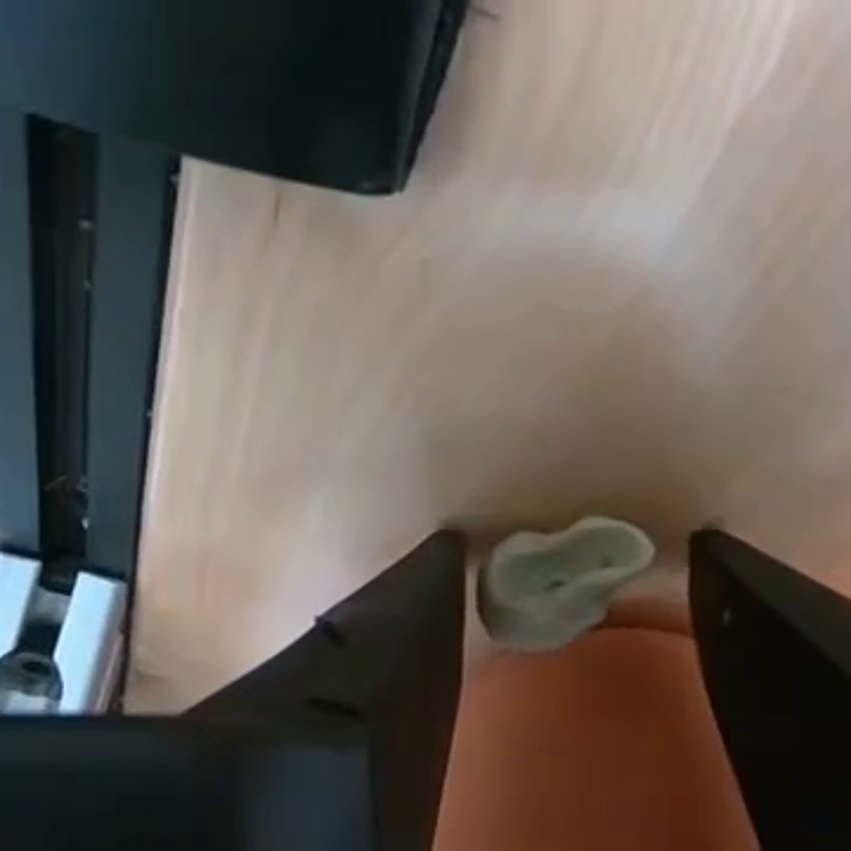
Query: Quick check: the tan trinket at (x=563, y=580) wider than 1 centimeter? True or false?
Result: true
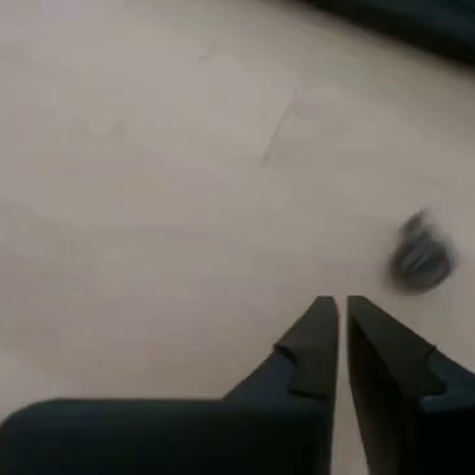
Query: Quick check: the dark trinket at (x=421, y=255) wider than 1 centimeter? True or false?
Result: true
